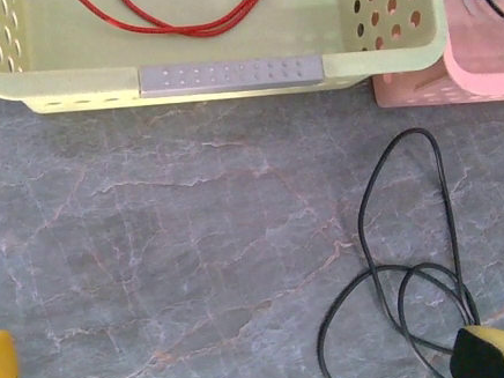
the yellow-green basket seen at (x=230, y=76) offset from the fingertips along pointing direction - 11.9 cm
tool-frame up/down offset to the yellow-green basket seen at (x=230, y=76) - 3.0 cm up
